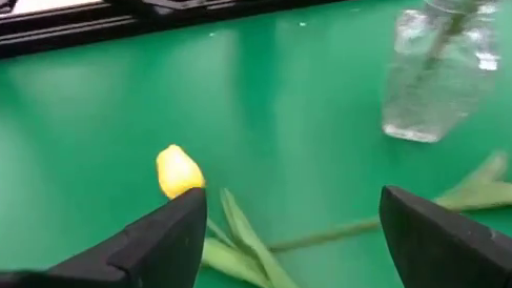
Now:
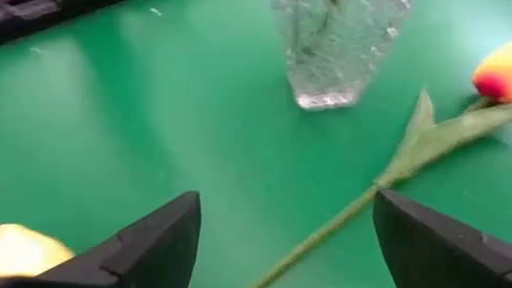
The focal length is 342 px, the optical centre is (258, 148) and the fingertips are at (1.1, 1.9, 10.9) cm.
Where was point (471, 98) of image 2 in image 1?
out of view
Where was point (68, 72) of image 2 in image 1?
[228, 57]
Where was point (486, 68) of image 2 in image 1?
out of view
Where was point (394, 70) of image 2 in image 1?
[477, 126]
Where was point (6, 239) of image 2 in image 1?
[173, 154]
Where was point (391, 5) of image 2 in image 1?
[477, 80]
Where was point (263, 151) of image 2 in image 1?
[345, 156]
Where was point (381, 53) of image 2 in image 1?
[461, 112]
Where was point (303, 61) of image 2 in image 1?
[396, 101]
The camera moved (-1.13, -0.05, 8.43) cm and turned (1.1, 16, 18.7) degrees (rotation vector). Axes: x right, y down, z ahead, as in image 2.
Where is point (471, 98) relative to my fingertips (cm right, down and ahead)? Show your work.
Match in image 1: out of view, so can't triangulate
Depth by eye ≈ 25.0 cm
Right of the camera = (x − centre x) × depth ÷ focal length = (471 − 258) × 25.0 ÷ 342 = 15.6 cm
Down from the camera = (y − centre y) × depth ÷ focal length = (98 − 148) × 25.0 ÷ 342 = -3.7 cm
Offset = (right, down, depth) − fingertips = (15.6, -3.7, 25.0) − (1.1, 1.9, 10.9) = (14.5, -5.6, 14.1) cm
Would the fingertips close on that exact spot? no
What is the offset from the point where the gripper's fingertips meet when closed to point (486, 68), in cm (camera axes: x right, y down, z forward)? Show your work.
Match in image 1: out of view, so can't triangulate
Depth by eye ≈ 22.5 cm
Right of the camera = (x − centre x) × depth ÷ focal length = (486 − 258) × 22.5 ÷ 342 = 15.0 cm
Down from the camera = (y − centre y) × depth ÷ focal length = (68 − 148) × 22.5 ÷ 342 = -5.3 cm
Offset = (right, down, depth) − fingertips = (15.0, -5.3, 22.5) − (1.1, 1.9, 10.9) = (13.9, -7.2, 11.6) cm
Would the fingertips close on that exact spot? no
